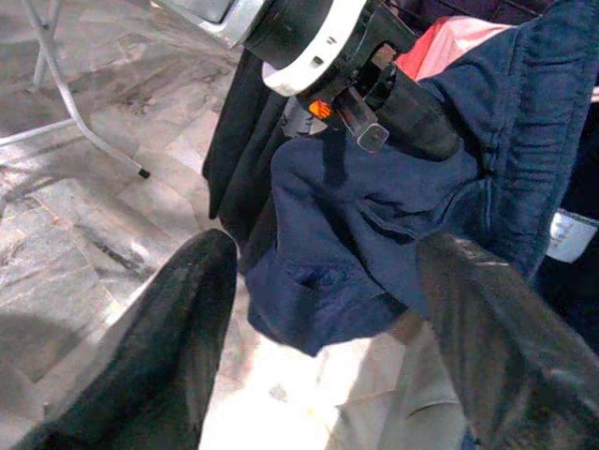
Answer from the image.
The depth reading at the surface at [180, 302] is 67 mm.
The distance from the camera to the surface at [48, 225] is 947 mm.
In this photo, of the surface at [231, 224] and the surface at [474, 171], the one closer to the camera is the surface at [474, 171].
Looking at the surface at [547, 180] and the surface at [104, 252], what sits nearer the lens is the surface at [547, 180].
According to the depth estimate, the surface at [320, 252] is 271 mm from the camera.
